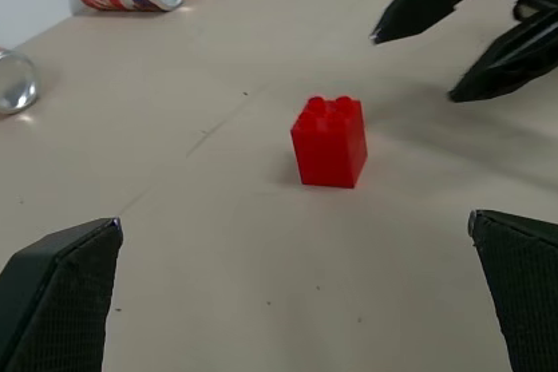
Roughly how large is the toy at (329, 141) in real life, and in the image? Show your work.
Actual span ≈ 4.4 cm
Edges: (329, 101), (329, 185)
Apparent span = 185 - 101 = 84 px
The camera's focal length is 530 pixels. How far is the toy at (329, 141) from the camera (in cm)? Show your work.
Distance = focal length · actual span / apparent span = 530 · 4.4 / 84 = 27.8 cm
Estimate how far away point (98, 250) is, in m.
0.087
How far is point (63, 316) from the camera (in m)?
0.072
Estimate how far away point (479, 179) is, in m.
0.265
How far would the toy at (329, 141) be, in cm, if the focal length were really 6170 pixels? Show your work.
Distance = focal length · actual span / apparent span = 6170 · 4.4 / 84 = 323.2 cm
